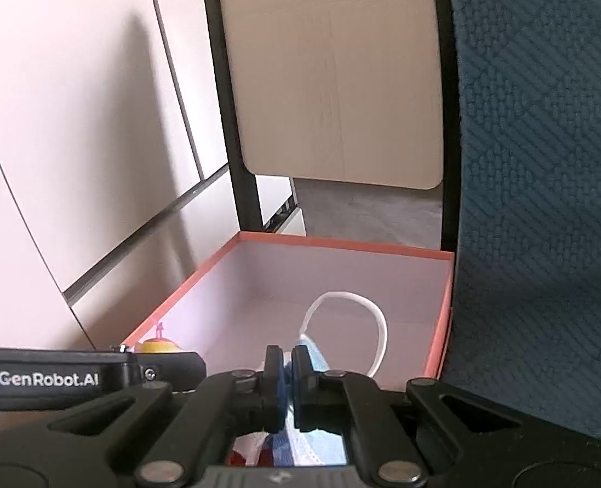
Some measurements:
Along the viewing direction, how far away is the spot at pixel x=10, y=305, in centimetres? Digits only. 42.4
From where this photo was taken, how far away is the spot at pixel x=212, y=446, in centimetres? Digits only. 6.4
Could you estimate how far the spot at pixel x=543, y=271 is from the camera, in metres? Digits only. 0.411
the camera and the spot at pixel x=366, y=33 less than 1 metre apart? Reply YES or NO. YES.
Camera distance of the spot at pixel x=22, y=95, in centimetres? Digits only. 40.5
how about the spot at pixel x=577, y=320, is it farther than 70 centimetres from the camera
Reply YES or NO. NO.
